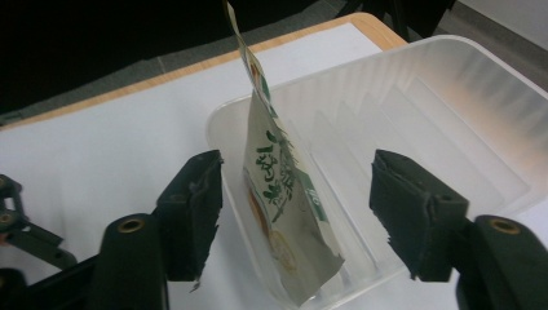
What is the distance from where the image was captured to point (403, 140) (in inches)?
9.19

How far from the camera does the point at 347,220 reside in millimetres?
242

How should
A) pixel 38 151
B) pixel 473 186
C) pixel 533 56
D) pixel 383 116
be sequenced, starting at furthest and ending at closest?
pixel 533 56 > pixel 38 151 > pixel 383 116 > pixel 473 186

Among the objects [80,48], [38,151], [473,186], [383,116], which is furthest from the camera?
[80,48]

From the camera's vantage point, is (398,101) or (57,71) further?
(57,71)

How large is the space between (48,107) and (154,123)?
111.1 cm

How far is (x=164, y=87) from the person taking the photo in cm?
34.3

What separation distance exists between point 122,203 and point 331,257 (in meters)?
0.22

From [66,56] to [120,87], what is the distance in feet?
0.66

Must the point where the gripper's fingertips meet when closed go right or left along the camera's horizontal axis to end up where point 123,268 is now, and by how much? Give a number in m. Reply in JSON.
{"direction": "left", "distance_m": 0.039}

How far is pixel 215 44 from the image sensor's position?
125.3 cm

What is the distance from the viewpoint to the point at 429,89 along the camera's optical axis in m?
0.25

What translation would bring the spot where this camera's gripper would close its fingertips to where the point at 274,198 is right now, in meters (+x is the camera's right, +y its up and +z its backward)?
(-0.008, -0.019, -0.054)

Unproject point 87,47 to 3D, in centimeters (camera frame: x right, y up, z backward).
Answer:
(-69.4, 40.1, -103.8)

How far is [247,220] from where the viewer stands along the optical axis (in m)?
0.25

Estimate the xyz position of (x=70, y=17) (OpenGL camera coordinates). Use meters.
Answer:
(-0.684, 0.463, -0.938)

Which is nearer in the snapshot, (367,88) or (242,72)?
(367,88)

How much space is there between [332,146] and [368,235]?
0.08 m

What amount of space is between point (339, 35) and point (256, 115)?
28.3 cm

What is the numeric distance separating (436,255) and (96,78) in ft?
4.49

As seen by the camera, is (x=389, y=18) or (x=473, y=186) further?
(x=389, y=18)

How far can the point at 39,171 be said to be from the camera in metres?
0.28

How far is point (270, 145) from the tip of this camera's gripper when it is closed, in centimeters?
5.5

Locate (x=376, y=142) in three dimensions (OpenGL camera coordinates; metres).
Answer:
(0.089, 0.010, -0.241)

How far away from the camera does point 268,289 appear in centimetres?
21.6

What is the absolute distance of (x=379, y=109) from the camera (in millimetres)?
245

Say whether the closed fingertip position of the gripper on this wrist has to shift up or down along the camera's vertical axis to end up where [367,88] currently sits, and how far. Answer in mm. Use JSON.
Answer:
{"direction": "up", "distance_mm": 65}
